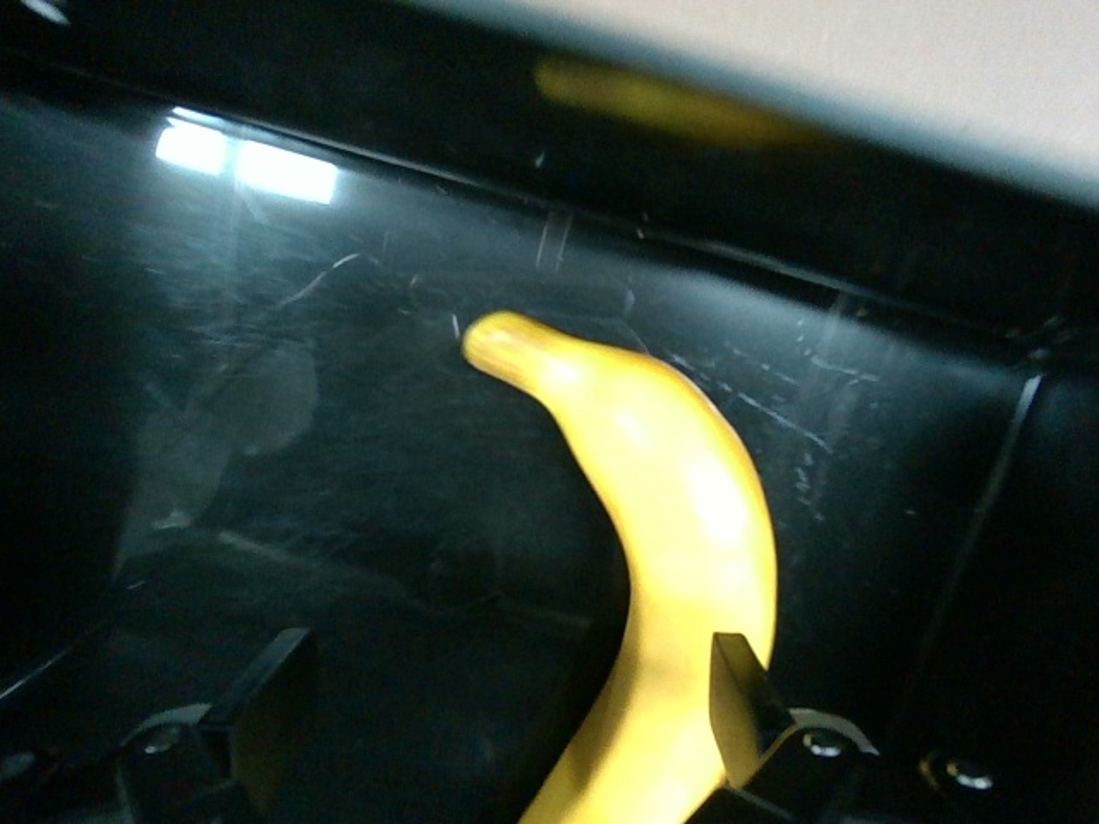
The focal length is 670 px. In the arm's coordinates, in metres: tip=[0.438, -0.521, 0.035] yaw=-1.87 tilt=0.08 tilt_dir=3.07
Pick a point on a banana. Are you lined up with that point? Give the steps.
Banana: pixel (663, 565)
Going straight down, the gripper lands at: (518, 610)
Error right in the image ≈ 0.037 m
Error up in the image ≈ 0.027 m
Image right, in the arm's axes = (cos(yaw), sin(yaw)) = (cos(-1.87), sin(-1.87)) = (-0.295, -0.956)
Image up, in the arm's axes = (-sin(yaw), cos(yaw)) = (0.956, -0.295)
Move = error right × image right + error up × image up = 0.037 × (-0.295, -0.956) + 0.027 × (0.956, -0.295) = (0.015, -0.043) m
New position = tip + move = (0.438, -0.521) + (0.015, -0.043) = (0.453, -0.564) m
Length of the move = √(0.015² + (-0.043)²) = 0.046 m
Lined up (within 0.02 m)? 0.046 ≥ 0.02, so no
